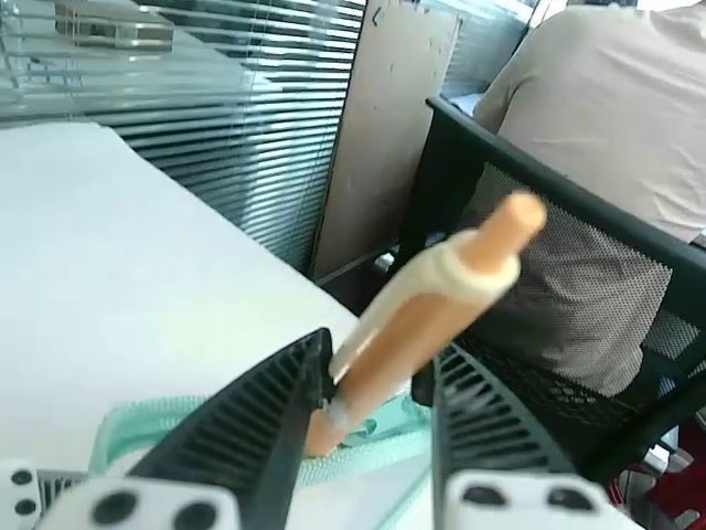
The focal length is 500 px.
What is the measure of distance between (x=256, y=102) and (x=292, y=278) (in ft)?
1.734

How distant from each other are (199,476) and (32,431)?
0.304 m

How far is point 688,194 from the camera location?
2.250 ft

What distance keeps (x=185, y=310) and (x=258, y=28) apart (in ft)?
1.967

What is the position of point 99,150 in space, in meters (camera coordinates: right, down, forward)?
(-0.306, -0.134, 0.582)

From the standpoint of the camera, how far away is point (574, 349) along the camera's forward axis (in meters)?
0.727

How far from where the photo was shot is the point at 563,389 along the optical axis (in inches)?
29.32

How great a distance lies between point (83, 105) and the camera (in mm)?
680

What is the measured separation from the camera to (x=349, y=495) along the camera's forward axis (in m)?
0.360

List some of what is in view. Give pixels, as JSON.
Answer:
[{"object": "smooth yellow pen", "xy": [441, 292]}]

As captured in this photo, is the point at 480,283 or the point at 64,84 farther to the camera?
the point at 64,84

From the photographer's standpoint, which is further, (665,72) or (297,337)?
(665,72)

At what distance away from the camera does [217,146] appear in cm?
90.8

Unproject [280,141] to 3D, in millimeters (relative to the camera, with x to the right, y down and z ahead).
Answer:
(-170, -257, 1035)

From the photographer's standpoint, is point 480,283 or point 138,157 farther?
point 138,157

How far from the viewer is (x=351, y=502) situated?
0.356 m

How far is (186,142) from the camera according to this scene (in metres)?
0.848

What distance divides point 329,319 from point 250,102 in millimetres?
576
